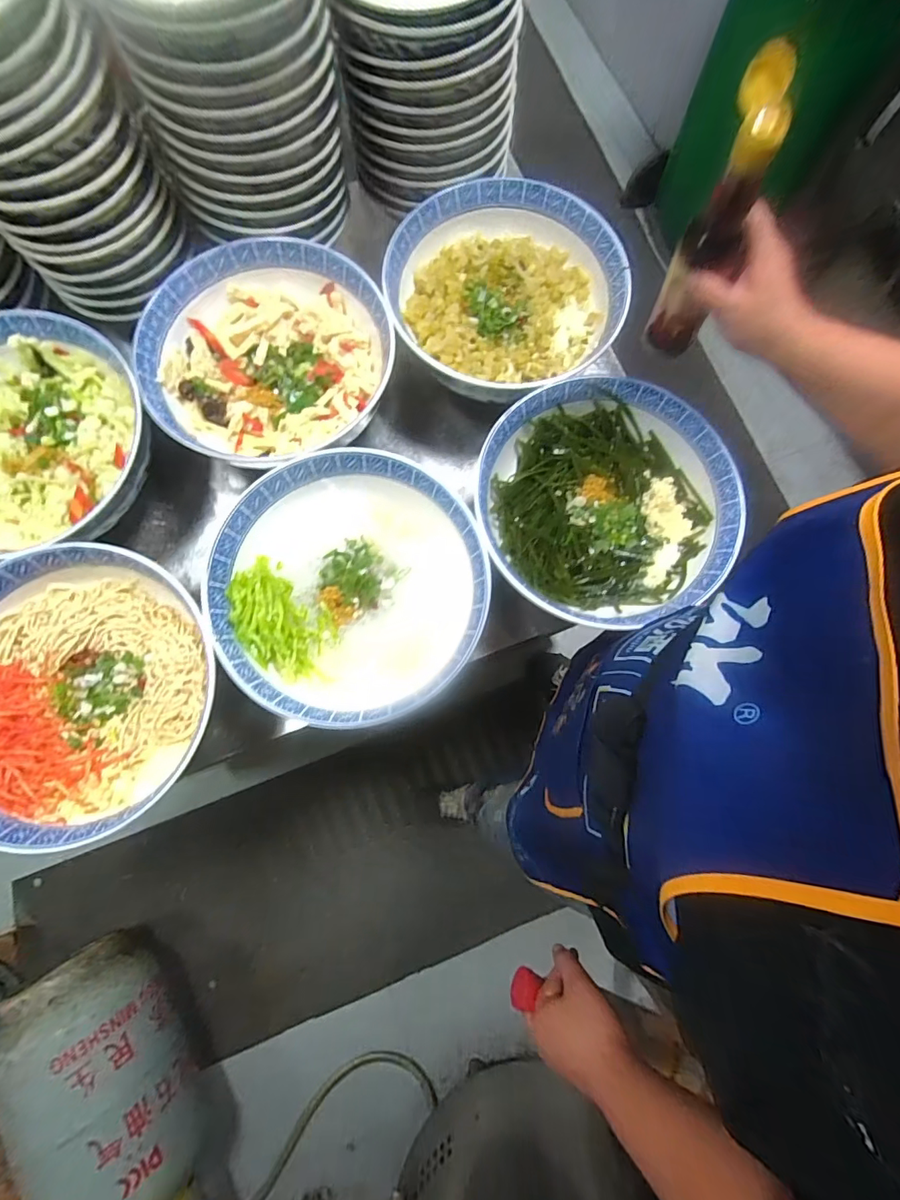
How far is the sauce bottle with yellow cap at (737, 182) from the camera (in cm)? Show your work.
Edge pixels: (792, 42), (670, 355)
True size ≈ 32.1 cm
Size in the image = √((792 − 670)² + (355 − 42)²) = 336 px
Focal length ≈ 480 px
Depth = focal length × true size / size in the image = 480 × 32.1 / 336 = 45.9 cm
